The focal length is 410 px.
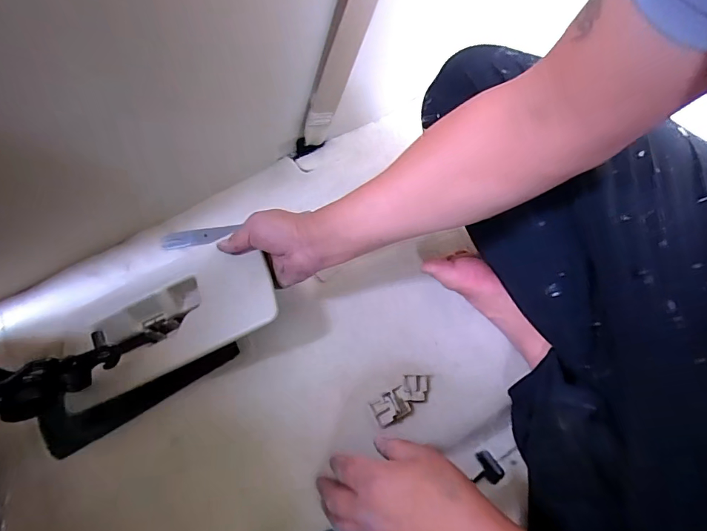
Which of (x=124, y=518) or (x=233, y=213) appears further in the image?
(x=233, y=213)

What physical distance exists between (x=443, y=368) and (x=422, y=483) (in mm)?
161

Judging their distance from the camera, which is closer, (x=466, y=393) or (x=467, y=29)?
(x=466, y=393)

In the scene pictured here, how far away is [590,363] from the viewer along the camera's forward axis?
1.357 feet

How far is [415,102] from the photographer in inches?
27.19

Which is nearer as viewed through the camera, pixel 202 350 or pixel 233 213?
pixel 202 350

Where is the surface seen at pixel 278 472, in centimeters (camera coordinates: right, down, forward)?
(-8.1, 22.3, 44.8)

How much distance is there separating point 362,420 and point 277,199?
31.8 centimetres

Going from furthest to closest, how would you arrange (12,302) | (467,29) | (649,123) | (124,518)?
(467,29) → (12,302) → (124,518) → (649,123)

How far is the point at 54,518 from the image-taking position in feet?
1.39

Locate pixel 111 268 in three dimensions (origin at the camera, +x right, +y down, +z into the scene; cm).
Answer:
(-32.6, 0.4, 55.9)

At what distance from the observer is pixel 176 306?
1.665 feet

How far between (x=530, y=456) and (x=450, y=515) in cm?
15.3

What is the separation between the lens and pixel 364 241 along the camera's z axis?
43.5 cm

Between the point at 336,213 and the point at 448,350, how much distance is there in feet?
0.70

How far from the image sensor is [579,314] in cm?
41.2

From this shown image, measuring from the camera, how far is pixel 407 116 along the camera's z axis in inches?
27.63

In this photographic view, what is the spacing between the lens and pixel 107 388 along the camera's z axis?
0.45 m

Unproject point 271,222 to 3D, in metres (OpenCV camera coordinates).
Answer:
(-0.090, -0.047, 0.456)

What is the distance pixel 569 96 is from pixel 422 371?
0.32 m

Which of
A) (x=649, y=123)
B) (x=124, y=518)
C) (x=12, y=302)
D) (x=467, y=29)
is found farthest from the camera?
(x=467, y=29)

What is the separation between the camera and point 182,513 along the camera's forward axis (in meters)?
0.43

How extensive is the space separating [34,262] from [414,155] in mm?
509
